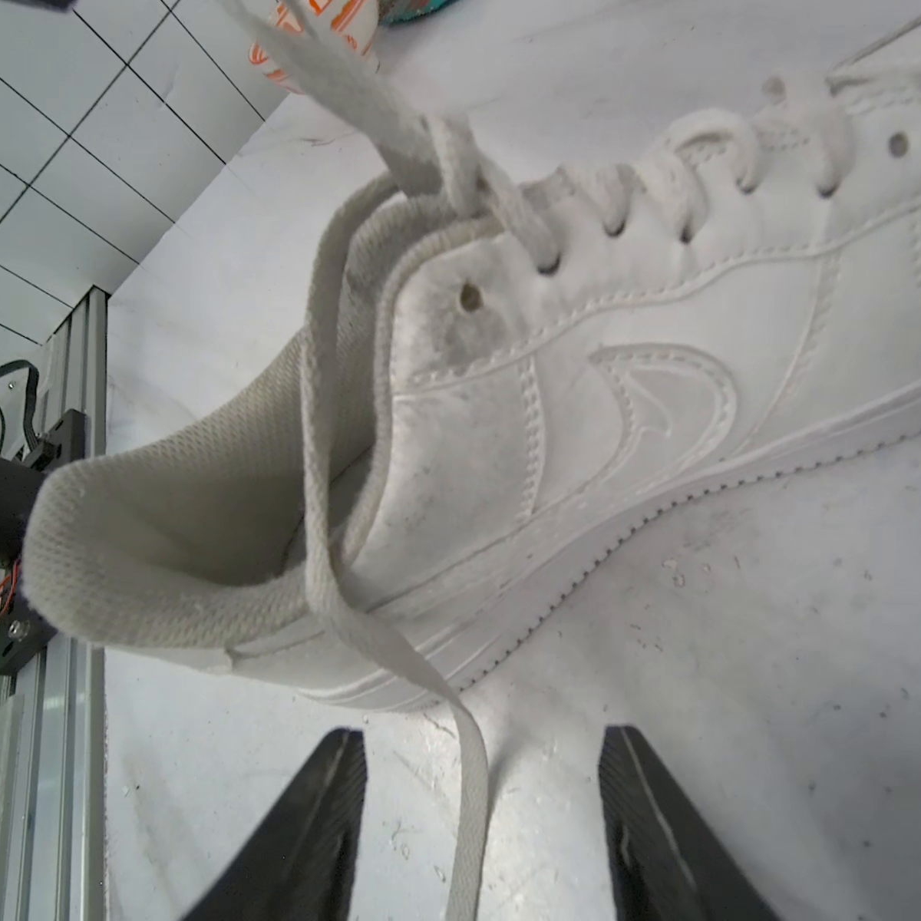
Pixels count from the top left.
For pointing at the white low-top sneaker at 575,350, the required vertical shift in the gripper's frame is up.
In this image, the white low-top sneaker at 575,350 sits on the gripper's right.
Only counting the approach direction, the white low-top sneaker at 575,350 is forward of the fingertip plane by 2.8 centimetres.
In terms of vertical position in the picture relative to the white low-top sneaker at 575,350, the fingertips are further down.
